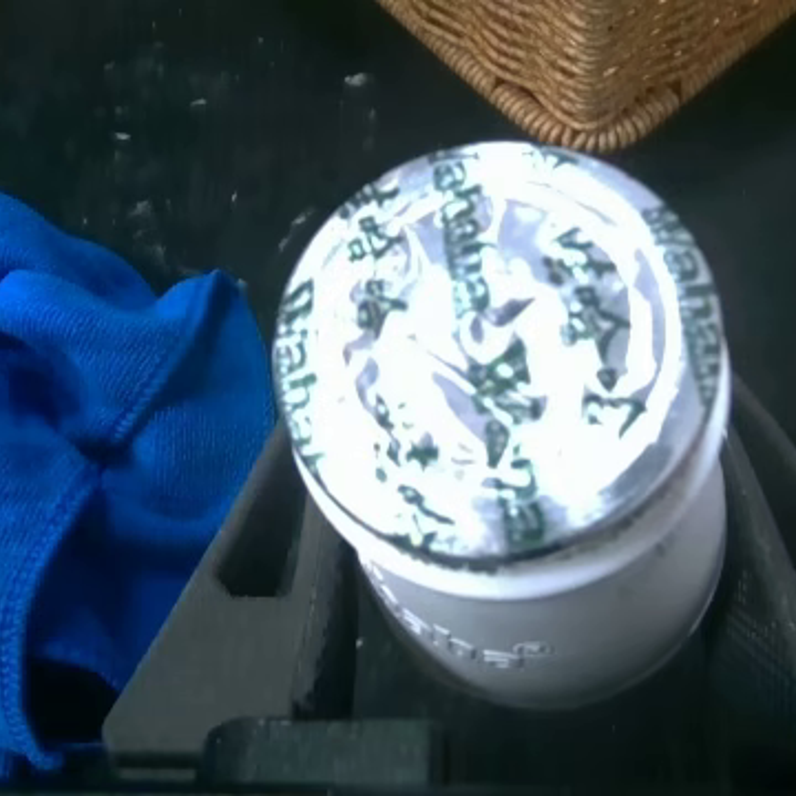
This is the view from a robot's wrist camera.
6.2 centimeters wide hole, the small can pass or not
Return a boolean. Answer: true
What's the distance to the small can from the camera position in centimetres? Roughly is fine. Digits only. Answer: 6
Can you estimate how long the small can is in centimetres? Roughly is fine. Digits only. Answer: 7
